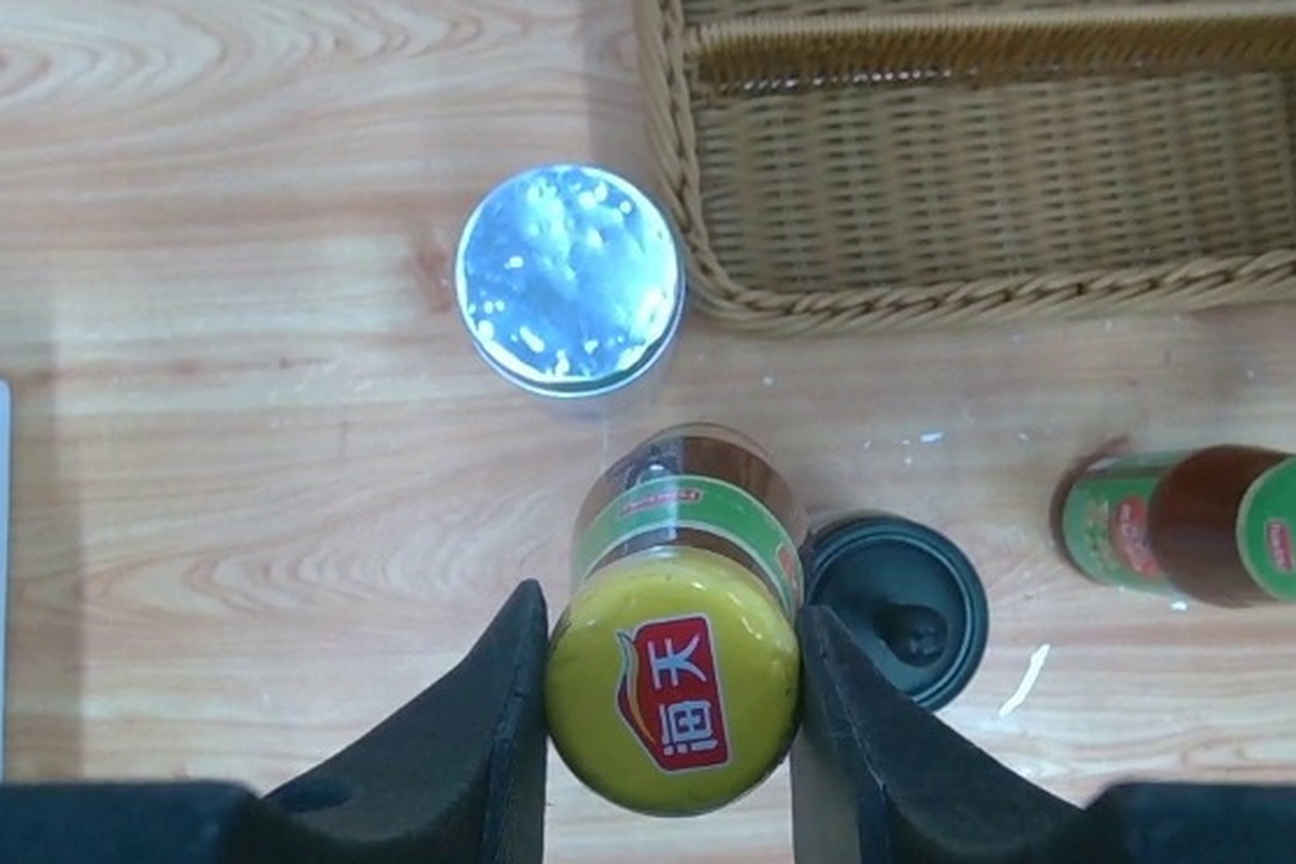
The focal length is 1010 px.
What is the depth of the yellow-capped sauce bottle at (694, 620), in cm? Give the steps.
Real span ≈ 2.8 cm
Endpoints: (565, 615), (793, 624)
Span in the image = √((793 - 565)² + (624 - 615)²) = 228 px
Depth = focal length · real span / span in the image = 1010 · 2.8 / 228 = 12.4 cm
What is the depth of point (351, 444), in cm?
39.5
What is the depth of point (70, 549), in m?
0.388
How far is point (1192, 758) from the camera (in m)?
0.415
